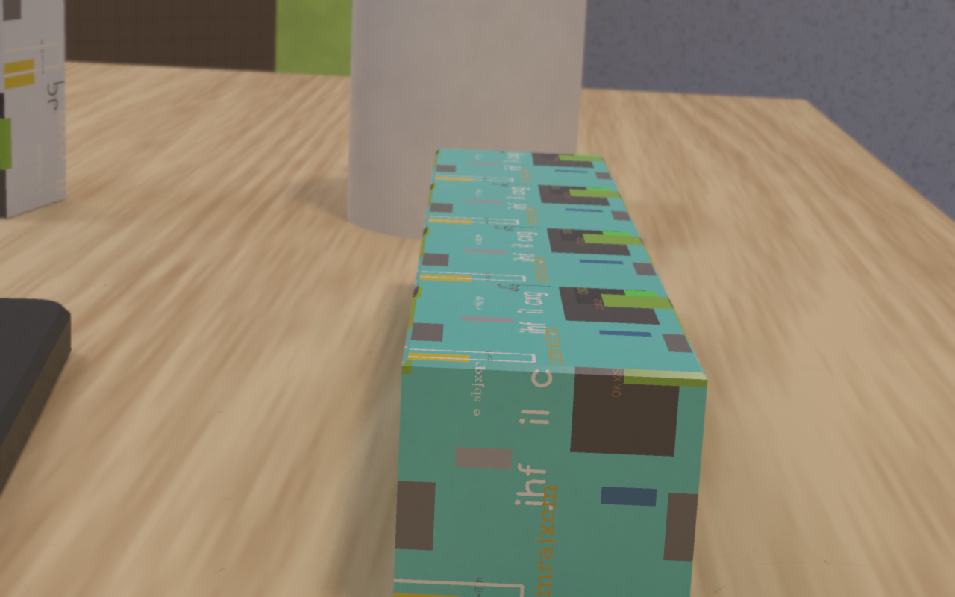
what depth is the mug at (x=453, y=93) at Answer: Roughly 0.510 meters.
what depth is pixel (x=0, y=451) at Answer: Roughly 0.287 meters.
what depth is pixel (x=425, y=551) at Answer: Roughly 0.246 meters.
